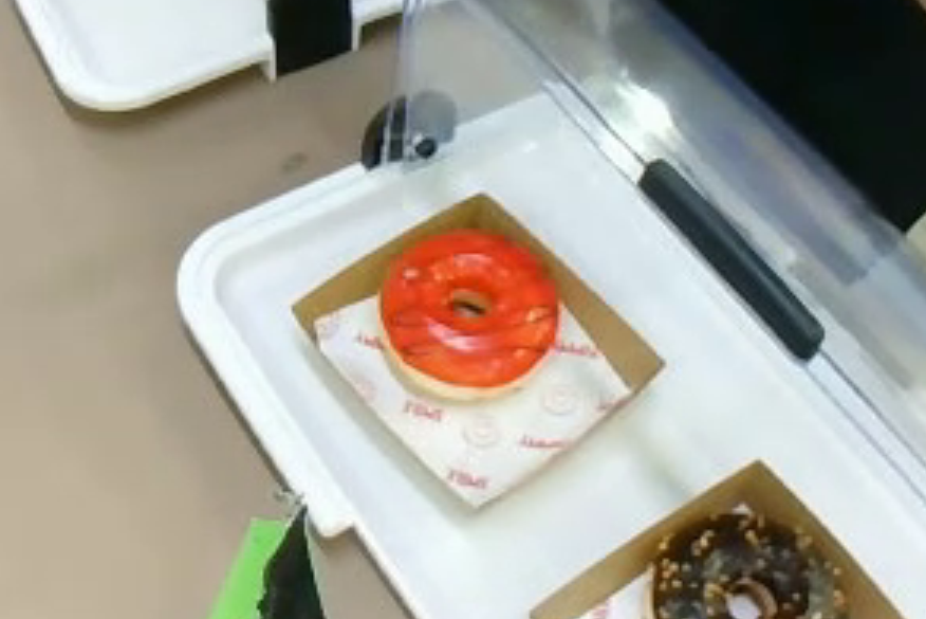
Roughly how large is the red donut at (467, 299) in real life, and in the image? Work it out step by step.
Actual size ≈ 8.7 cm
Edges: (382, 314), (556, 314)
Size in pixels = 556 - 382 = 174 px
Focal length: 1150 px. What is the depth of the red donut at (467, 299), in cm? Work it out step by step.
Depth = focal length × actual size / size in pixels = 1150 × 8.7 / 174 = 57.5 cm
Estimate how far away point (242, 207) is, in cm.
62.1
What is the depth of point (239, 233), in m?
0.58
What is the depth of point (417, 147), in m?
0.60
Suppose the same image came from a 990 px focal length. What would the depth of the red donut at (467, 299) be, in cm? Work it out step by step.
Depth = focal length × actual size / size in pixels = 990 × 8.7 / 174 = 49.5 cm
